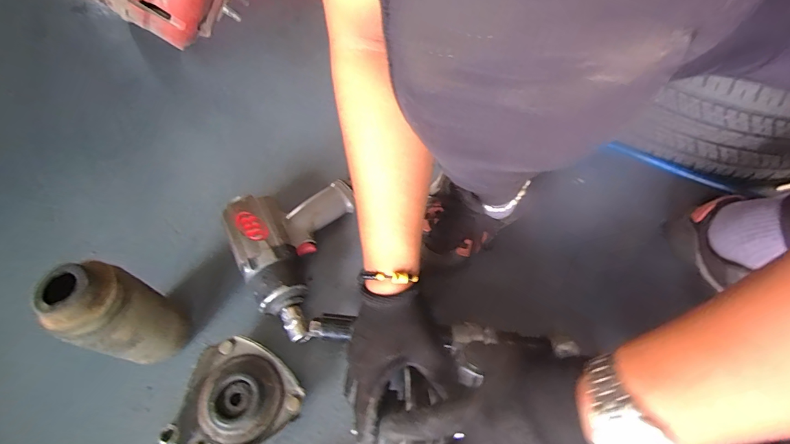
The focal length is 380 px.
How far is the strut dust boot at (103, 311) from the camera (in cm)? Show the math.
Edge pixels: (35, 287), (191, 334)
Real size ~ 17.3 cm
Size in pixels = sqrt((191 - 35)**2 + (334 - 287)**2) = 163 px
Distance = focal length * real size / size in pixels = 380 * 17.3 / 163 = 40.3 cm
